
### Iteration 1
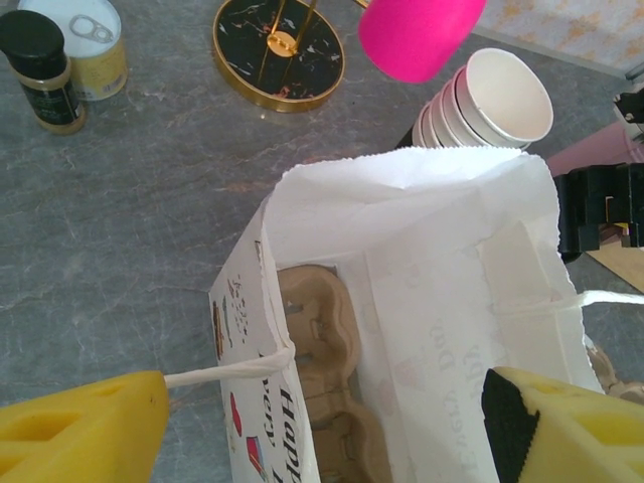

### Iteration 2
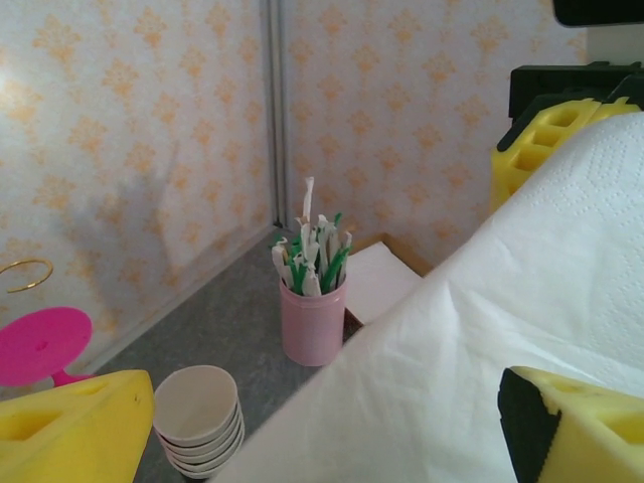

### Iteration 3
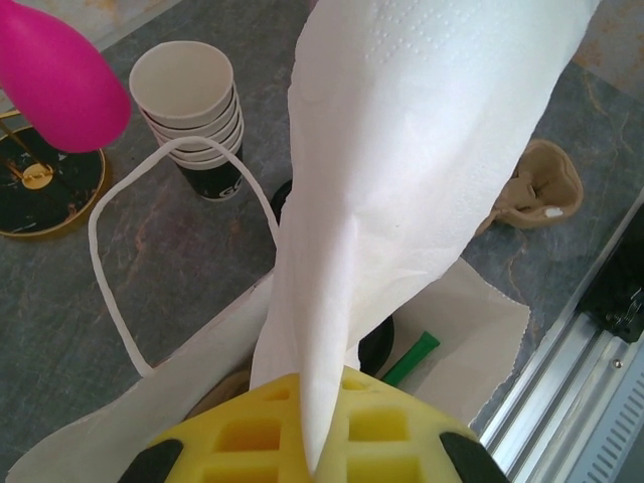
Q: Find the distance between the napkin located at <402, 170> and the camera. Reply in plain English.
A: The range from the camera to the napkin located at <402, 170> is 0.070 m.
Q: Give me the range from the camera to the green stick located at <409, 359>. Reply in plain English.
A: The green stick located at <409, 359> lies at roughly 0.316 m from the camera.
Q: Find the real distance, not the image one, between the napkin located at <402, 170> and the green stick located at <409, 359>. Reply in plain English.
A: The vector from the napkin located at <402, 170> to the green stick located at <409, 359> has a length of 0.274 m.
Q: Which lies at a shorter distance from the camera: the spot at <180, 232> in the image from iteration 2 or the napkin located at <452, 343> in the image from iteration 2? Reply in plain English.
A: Comparing the spot at <180, 232> in the image from iteration 2 and the napkin located at <452, 343> in the image from iteration 2, the smaller distance from the camera belongs to the napkin located at <452, 343> in the image from iteration 2.
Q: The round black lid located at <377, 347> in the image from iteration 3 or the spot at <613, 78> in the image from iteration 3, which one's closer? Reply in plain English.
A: Checking the spot at <613, 78> in the image from iteration 3 against the round black lid located at <377, 347> in the image from iteration 3, the one with less depth is the round black lid located at <377, 347> in the image from iteration 3.
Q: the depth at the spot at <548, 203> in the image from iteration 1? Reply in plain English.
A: The camera is separated from the spot at <548, 203> in the image from iteration 1 by 0.167 m.
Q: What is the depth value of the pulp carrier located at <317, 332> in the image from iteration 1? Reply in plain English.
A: The range from the camera to the pulp carrier located at <317, 332> in the image from iteration 1 is 0.367 m.
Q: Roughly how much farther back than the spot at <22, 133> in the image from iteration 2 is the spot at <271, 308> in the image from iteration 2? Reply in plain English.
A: The depth of the spot at <271, 308> in the image from iteration 2 exceeds that of the spot at <22, 133> in the image from iteration 2 by 0.280 m.
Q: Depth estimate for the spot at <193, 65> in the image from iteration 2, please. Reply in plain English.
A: The scene depth at the spot at <193, 65> in the image from iteration 2 is 0.676 m.
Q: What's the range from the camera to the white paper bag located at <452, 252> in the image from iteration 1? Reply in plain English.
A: The estimated depth of the white paper bag located at <452, 252> in the image from iteration 1 from the camera is 0.223 m.
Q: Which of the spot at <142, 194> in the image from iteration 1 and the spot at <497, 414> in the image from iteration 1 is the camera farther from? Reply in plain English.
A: Depth comparison of the spot at <142, 194> in the image from iteration 1 and the spot at <497, 414> in the image from iteration 1: the farther is the spot at <142, 194> in the image from iteration 1.
